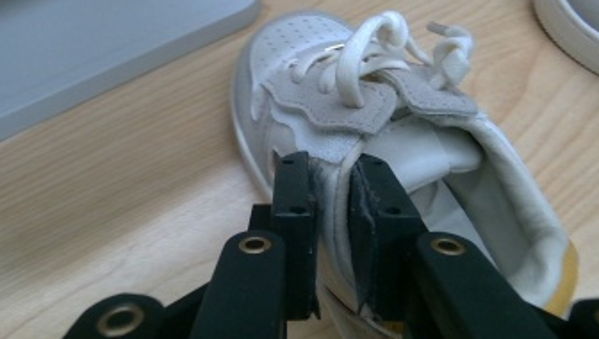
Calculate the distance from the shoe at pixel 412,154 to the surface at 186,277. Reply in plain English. About 10.4 cm apart.
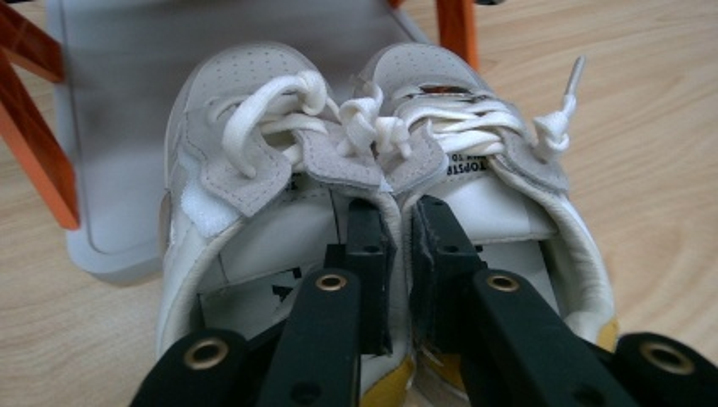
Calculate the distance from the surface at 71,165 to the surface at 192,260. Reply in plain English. About 16.1 cm apart.
